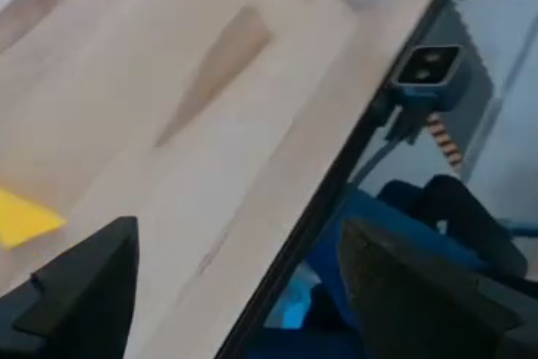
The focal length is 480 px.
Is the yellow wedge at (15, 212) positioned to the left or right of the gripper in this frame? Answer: left
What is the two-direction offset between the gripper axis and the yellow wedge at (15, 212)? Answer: 0.089 meters left; 0.035 meters down
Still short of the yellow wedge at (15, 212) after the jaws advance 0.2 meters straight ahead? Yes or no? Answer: no
